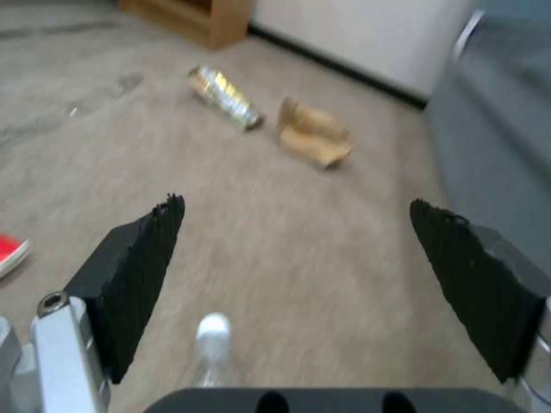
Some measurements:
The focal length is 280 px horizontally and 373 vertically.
[request] Let me know the depth of the point at [422, 77].
[reply] approximately 117.9 centimeters
[request] Give the 3D distance separating the point at [40, 280] and the point at [194, 37].
[reply] approximately 88.7 centimeters
[request] How much is the distance from the point at [171, 133] to the point at [422, 77]?
[reply] approximately 106.7 centimeters
